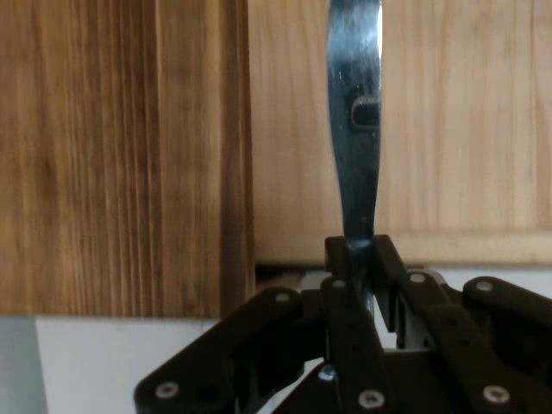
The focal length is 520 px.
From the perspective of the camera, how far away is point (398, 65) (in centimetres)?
37.1

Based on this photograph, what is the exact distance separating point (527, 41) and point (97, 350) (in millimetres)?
425

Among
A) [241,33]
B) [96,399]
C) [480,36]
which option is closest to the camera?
[241,33]

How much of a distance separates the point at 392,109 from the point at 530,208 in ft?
0.379

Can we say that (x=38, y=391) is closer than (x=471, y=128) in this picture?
No

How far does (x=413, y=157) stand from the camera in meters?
0.374

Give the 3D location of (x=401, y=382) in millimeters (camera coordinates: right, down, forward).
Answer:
(26, 36, 108)

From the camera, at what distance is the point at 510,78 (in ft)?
1.158

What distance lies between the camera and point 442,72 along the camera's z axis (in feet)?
1.195

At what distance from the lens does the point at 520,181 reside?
358 millimetres

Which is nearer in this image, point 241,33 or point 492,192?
point 241,33

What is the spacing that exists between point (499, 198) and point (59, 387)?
0.410m

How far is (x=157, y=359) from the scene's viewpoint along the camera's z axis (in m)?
0.460

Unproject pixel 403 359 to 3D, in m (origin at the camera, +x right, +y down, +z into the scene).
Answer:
(0.028, 0.034, 0.115)

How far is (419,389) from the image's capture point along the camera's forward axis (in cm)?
10.5

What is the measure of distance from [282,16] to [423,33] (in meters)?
0.102

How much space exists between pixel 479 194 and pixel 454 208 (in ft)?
0.062

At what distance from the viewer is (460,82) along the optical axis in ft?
1.185

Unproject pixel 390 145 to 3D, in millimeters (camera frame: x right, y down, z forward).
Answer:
(82, -44, 378)

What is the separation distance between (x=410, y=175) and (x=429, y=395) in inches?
11.27

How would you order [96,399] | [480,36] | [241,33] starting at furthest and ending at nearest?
[96,399], [480,36], [241,33]

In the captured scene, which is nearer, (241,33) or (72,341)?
(241,33)

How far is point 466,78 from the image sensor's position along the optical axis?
360 mm
